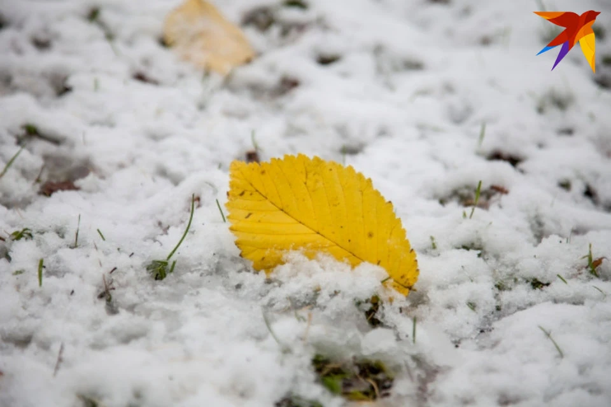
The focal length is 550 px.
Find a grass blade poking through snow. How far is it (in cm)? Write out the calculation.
Pixel: (163, 264)
Edges: (155, 279), (195, 195)
Size in the image = sqrt((195 - 155)^2 + (279 - 195)^2) = 93 px
Real size ≈ 3.2 cm
Depth = focal length * real size / size in the image = 550 * 3.2 / 93 = 18.9 cm
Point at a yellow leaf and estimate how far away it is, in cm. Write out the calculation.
Pixel: (316, 215)
Edges: (230, 189), (415, 254)
Size in the image = sqrt((415 - 230)^2 + (254 - 189)^2) = 196 px
Real size ≈ 6.5 cm
Depth = focal length * real size / size in the image = 550 * 6.5 / 196 = 18.2 cm
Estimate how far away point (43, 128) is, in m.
0.252
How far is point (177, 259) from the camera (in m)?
0.193
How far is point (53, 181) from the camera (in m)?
0.232
